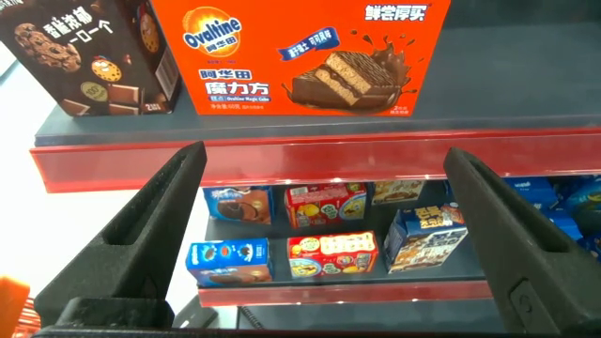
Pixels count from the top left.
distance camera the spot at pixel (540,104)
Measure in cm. That's 22.6 cm.
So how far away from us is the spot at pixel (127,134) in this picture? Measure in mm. Its depth is about 228 mm.
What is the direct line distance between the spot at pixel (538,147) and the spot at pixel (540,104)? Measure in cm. About 3.3 cm, straight-line.
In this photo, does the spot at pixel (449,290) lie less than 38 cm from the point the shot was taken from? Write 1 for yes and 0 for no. 0
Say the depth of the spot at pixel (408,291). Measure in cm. 52.3 cm.
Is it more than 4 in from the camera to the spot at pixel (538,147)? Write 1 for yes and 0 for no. 1
